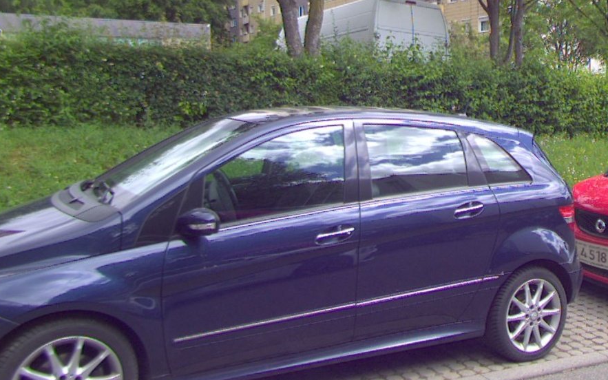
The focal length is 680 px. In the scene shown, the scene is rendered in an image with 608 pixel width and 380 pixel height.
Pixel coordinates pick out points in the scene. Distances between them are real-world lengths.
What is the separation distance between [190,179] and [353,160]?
0.92m

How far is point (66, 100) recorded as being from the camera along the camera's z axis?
9311 mm

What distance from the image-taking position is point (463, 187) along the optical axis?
4.07m

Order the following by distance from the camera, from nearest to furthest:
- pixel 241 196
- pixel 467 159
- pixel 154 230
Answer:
pixel 154 230 < pixel 467 159 < pixel 241 196

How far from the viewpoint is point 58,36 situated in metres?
9.11

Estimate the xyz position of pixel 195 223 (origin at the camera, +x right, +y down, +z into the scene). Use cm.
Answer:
(-50, 15, 339)

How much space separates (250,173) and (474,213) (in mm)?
1791

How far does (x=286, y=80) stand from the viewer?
409 inches

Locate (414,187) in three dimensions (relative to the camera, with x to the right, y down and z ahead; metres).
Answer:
(0.67, -0.01, 4.09)

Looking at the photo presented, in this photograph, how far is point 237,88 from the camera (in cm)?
1014

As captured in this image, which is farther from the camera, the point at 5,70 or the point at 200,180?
the point at 5,70

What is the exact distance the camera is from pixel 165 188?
141 inches

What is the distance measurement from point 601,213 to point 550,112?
313 inches

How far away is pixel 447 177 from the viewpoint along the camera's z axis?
461cm

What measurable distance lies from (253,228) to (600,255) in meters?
3.31

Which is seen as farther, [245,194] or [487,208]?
[245,194]

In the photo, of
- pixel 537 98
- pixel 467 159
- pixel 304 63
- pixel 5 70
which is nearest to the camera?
pixel 467 159

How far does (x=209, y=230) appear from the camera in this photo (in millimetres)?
3598

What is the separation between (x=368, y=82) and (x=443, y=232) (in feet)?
23.8

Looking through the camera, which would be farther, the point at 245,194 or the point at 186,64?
the point at 186,64

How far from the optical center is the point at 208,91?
9.99 m

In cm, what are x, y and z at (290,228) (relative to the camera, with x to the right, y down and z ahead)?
(-6, 20, 369)

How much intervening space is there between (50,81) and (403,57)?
5434mm
